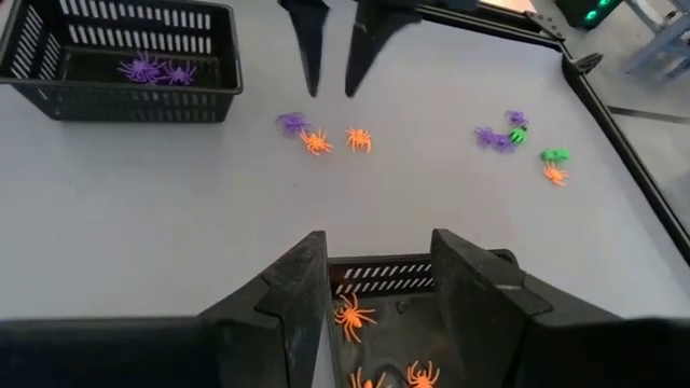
If you push the spiky purple spider @ (293, 123) sideways from its left side, as seen from the camera, does it move away from the gripper or toward the gripper? Return JSON. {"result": "toward the gripper"}
Seen from the camera, which direction should I sweep my arm to get from the spiky purple spider @ (293, 123) over to the tiny purple plastic spider @ (180, 74): left or right? Return JSON. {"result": "left"}
Reading the scene right to left like a line of text, which comes first, the tiny purple plastic spider @ (180, 74) or the orange spider @ (348, 314)? Return JSON. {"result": "the orange spider"}
